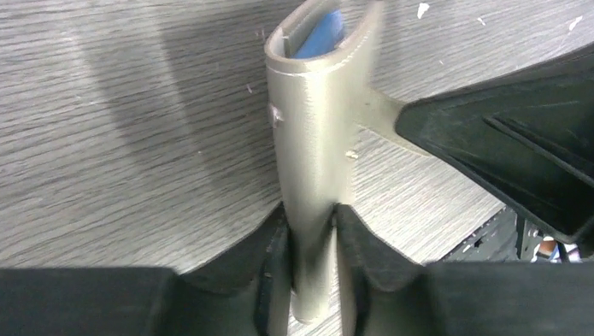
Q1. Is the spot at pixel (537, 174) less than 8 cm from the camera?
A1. nope

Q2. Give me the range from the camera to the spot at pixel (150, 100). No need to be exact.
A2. 14 cm

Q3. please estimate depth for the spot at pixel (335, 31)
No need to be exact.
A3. 13 cm

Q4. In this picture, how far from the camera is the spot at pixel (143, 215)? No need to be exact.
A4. 14 cm

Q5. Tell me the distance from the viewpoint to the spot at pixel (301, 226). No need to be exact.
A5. 13 cm

